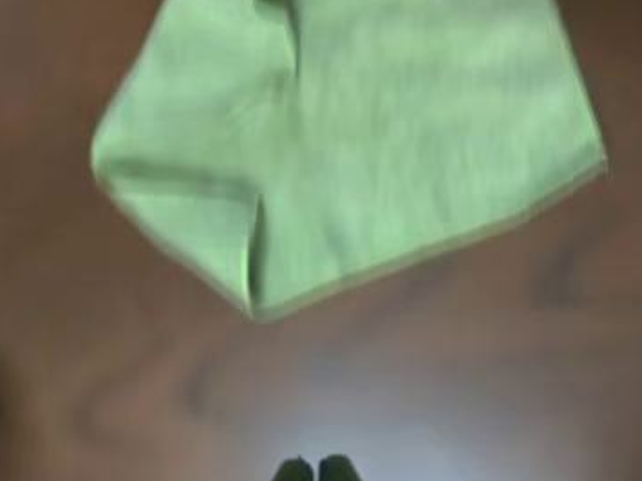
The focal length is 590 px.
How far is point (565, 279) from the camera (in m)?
0.316
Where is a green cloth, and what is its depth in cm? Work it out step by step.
Location: (346, 123)
Opposite edges: (105, 188), (558, 15)
Span in the image = sqrt((558 - 105)**2 + (188 - 15)**2) = 485 px
Actual span ~ 29.1 cm
Depth = focal length * actual span / span in the image = 590 * 29.1 / 485 = 35.4 cm
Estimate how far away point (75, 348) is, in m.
0.426
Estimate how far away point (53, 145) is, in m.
0.427
